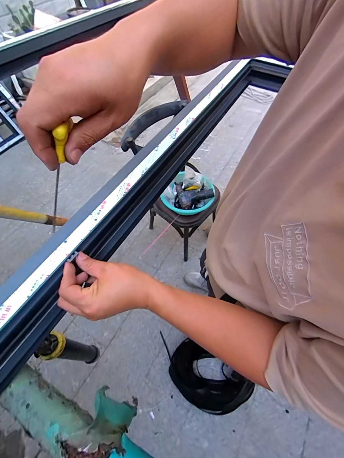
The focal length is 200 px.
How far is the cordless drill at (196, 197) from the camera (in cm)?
119.1
